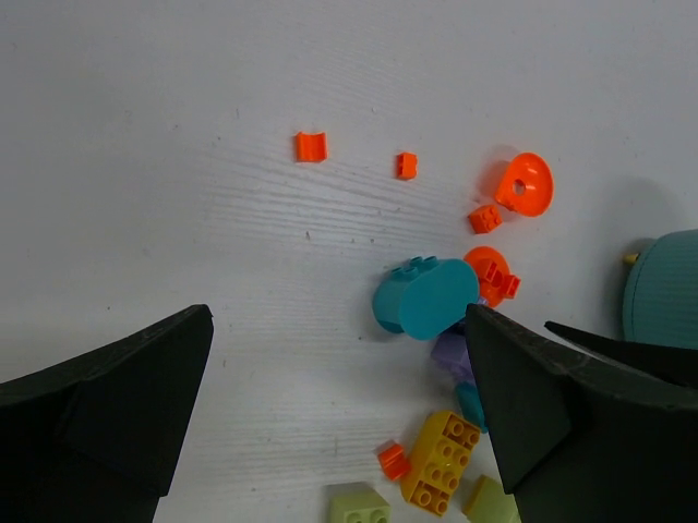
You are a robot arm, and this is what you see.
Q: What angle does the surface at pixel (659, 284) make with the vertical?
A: 6°
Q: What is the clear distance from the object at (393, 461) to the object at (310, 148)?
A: 19cm
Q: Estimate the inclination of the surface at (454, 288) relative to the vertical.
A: 89°
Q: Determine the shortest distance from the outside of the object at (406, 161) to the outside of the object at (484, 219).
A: 5cm
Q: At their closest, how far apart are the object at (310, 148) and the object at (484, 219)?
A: 12cm
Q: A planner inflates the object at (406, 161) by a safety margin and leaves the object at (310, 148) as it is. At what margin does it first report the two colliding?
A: 5cm
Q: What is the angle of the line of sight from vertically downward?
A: 25°
